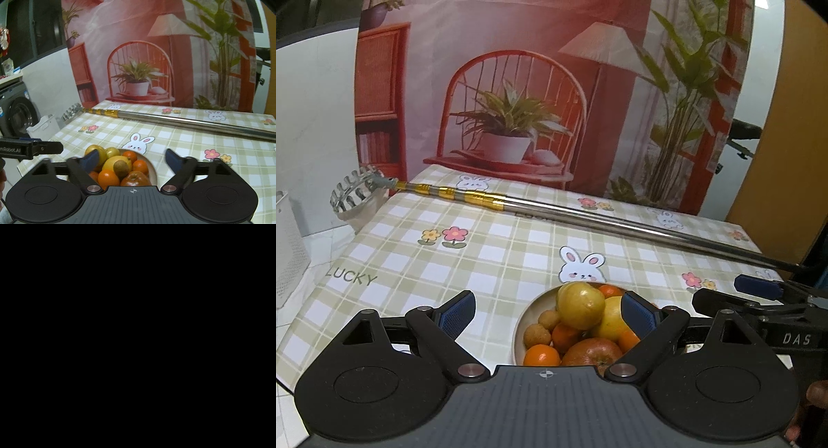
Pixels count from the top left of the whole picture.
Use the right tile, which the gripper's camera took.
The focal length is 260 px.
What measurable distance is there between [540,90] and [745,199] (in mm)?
663

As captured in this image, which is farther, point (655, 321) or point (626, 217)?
point (626, 217)

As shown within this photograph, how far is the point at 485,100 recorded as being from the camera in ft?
1.969

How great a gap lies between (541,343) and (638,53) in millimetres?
697

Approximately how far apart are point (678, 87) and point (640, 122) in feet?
0.540

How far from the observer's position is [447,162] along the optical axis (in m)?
0.698

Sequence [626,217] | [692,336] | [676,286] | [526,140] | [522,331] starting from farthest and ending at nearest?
[526,140]
[626,217]
[676,286]
[522,331]
[692,336]

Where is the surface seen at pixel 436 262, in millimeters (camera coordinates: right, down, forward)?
(-148, 41, 324)

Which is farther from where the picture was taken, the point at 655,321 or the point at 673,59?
the point at 673,59

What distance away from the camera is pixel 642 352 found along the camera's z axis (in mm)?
68

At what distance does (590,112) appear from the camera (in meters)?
0.631

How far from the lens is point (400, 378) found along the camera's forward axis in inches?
1.97

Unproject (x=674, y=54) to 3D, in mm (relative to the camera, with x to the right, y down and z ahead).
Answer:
(354, -493, 521)

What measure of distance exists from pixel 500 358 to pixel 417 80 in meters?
0.689

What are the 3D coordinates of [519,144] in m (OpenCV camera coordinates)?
(-0.076, -0.244, 0.679)

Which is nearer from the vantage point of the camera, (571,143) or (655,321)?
(655,321)

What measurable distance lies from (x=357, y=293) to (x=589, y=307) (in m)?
0.273

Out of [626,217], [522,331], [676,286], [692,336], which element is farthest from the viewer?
[626,217]

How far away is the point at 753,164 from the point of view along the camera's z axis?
1.822ft

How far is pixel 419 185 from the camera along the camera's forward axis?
0.452 meters

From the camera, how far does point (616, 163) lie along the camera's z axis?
0.720 metres

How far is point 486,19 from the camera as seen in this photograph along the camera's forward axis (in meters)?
0.468

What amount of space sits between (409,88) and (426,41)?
14.1 centimetres
